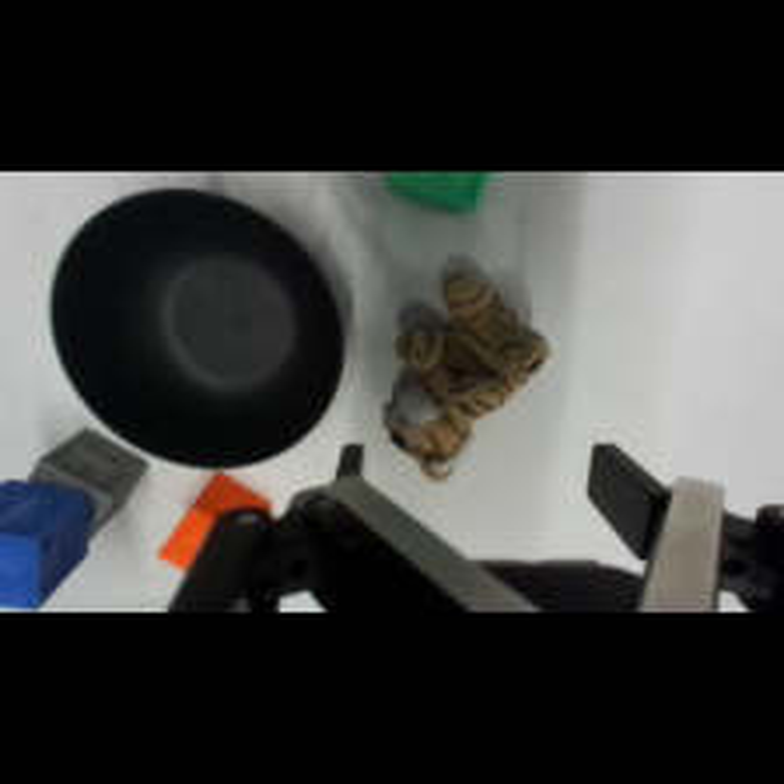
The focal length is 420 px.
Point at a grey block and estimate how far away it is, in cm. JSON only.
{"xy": [92, 470], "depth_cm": 31.6}
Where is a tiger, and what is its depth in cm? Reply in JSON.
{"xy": [460, 369], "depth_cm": 28.6}
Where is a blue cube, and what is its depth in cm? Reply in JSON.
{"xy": [36, 533], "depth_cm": 25.9}
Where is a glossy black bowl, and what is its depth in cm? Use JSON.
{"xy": [197, 327], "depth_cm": 31.0}
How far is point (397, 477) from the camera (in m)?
0.358
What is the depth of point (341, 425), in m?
0.340
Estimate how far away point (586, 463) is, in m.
0.356
